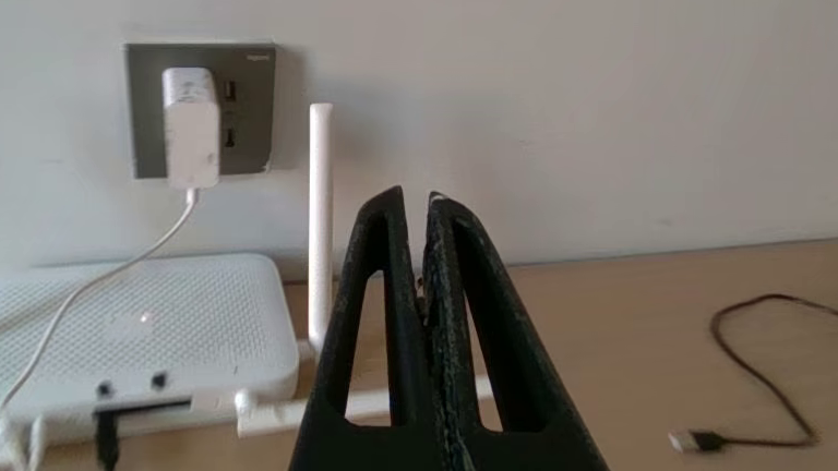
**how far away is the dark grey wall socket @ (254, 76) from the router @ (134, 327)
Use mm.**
178

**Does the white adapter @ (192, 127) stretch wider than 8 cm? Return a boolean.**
False

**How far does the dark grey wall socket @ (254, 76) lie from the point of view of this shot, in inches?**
18.1

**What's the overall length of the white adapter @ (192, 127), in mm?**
75

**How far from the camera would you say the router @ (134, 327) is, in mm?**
443

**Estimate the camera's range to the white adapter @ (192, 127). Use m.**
0.426

